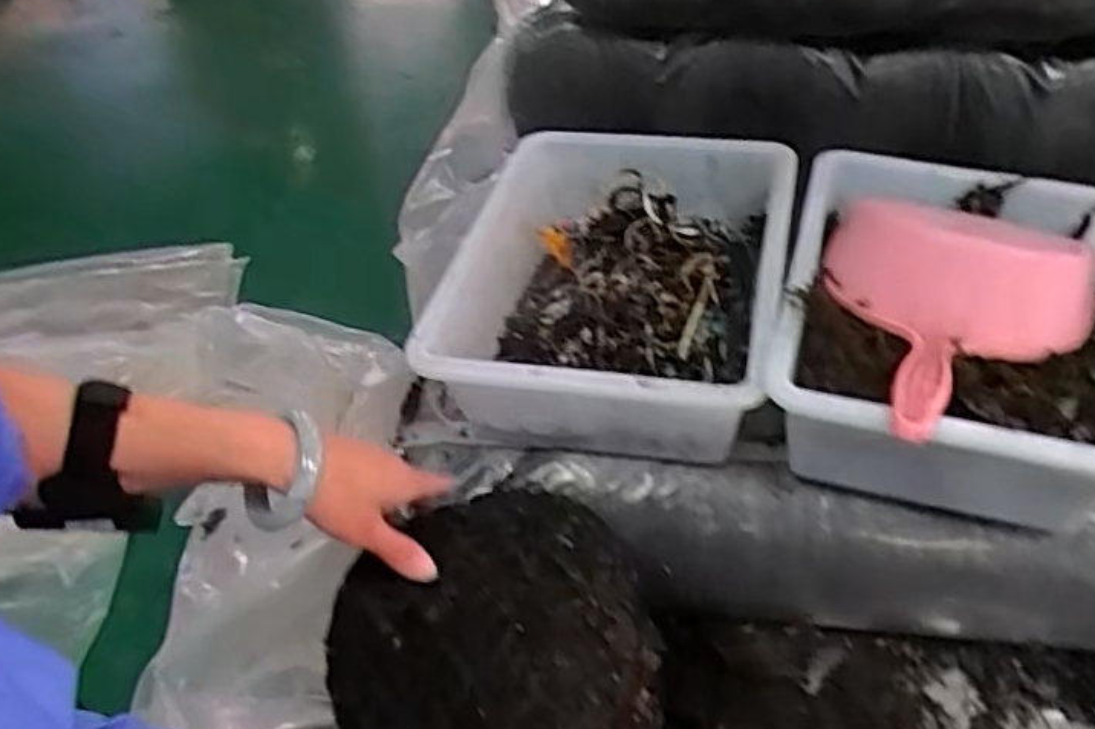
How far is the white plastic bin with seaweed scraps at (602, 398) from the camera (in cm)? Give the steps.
Endpoints: (423, 308), (779, 306)
Actual size ≈ 32.3 cm
Size in the image = √((779 − 423)² + (308 − 306)²) = 356 px
Focal length ≈ 850 px
Distance from the camera = focal length × actual size / size in the image = 850 × 32.3 / 356 = 77.1 cm
